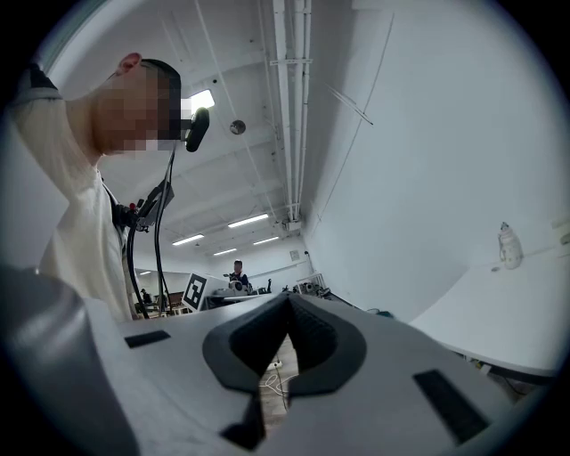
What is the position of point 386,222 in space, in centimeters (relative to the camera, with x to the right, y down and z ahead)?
(99.6, -8.6, 113.7)

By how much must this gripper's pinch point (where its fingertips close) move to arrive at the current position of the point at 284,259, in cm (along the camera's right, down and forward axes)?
(-3.4, 127.1, 600.9)

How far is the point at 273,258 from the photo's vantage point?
20.110 ft

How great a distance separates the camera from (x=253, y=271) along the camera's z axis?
602.4 centimetres

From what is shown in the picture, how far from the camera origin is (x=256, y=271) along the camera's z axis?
602.2 cm

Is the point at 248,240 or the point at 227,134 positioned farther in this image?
the point at 248,240

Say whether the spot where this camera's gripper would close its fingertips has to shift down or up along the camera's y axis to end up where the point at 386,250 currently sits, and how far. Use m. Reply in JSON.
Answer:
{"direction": "down", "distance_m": 0.157}

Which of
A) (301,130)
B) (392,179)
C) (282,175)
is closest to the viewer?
(392,179)

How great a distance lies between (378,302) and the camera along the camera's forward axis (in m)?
1.547

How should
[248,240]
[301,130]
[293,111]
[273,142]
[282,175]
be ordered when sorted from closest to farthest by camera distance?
[293,111] < [301,130] < [273,142] < [282,175] < [248,240]

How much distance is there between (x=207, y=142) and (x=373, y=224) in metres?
3.308

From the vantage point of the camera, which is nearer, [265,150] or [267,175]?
[265,150]

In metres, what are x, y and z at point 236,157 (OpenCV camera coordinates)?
(-1.159, -1.749, 2.847)

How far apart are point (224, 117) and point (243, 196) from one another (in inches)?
93.23

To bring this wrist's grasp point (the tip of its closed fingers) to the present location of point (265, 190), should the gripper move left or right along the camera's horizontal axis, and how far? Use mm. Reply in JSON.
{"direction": "left", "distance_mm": 592}

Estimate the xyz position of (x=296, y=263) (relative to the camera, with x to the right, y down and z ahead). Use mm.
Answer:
(489, 1476, 6039)

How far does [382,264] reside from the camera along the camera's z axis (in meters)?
1.349

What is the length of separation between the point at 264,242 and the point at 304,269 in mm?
2256

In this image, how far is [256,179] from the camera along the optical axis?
365.6cm

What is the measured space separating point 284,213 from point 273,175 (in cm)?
193.3

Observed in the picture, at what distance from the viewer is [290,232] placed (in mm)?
6295

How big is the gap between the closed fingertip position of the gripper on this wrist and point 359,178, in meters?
1.643

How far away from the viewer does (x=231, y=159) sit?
9.389 ft

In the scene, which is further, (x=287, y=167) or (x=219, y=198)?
(x=219, y=198)

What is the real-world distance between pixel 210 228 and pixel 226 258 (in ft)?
6.358

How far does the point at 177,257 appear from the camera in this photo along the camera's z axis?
4.521 meters

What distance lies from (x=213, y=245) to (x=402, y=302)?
670.7cm
